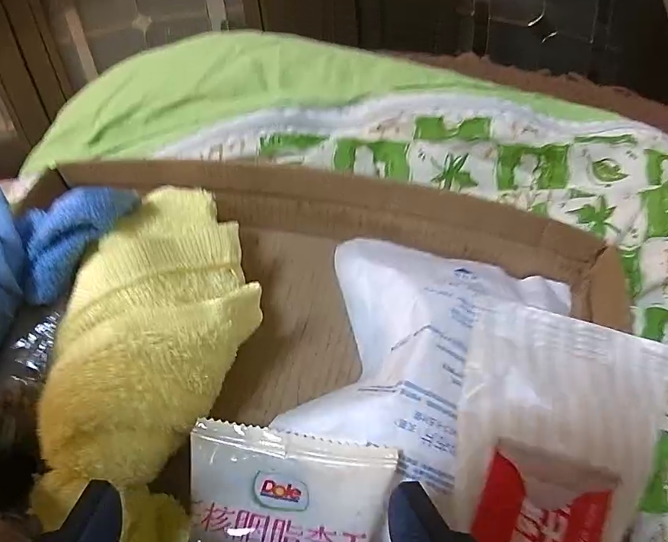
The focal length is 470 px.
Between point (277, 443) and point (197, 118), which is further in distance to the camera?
point (197, 118)

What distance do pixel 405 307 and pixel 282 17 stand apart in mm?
877

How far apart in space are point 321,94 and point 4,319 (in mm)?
223

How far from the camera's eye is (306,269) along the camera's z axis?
217mm

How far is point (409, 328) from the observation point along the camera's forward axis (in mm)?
164

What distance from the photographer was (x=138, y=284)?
15.0cm

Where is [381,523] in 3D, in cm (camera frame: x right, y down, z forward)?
(1.7, 7.5, 12.7)

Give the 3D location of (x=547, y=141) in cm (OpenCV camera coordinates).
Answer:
(12.3, -7.8, 24.4)

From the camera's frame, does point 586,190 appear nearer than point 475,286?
No

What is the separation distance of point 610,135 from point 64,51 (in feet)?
3.912

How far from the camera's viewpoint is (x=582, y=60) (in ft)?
2.591

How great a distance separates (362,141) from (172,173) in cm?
11.0

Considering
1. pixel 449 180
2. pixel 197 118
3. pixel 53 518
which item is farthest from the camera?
pixel 197 118

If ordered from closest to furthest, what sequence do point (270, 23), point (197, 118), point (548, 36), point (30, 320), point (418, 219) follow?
1. point (30, 320)
2. point (418, 219)
3. point (197, 118)
4. point (548, 36)
5. point (270, 23)

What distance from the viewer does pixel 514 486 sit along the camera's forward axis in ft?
0.369

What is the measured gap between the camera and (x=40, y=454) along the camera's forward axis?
129 millimetres

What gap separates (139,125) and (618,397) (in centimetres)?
33.5

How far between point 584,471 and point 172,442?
130 mm

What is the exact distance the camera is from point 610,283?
0.589 ft

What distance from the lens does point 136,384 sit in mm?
132

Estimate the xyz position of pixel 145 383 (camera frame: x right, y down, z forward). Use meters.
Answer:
(-0.058, 0.034, 0.134)

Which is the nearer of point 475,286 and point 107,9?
point 475,286

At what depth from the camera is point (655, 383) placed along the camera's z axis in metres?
0.120
